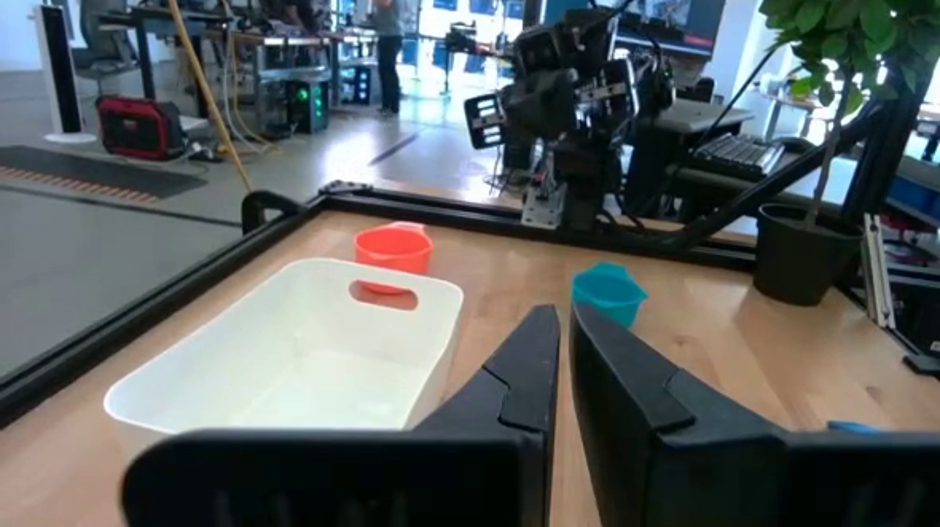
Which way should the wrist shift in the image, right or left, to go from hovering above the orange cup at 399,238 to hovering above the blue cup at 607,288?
Right.
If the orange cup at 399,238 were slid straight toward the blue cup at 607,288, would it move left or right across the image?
Right.
